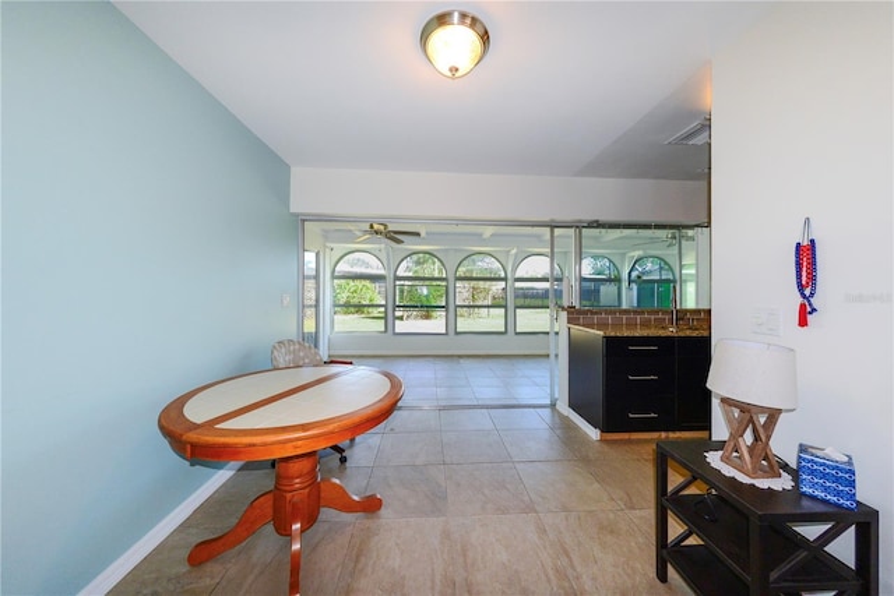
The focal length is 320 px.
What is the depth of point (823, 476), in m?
0.996
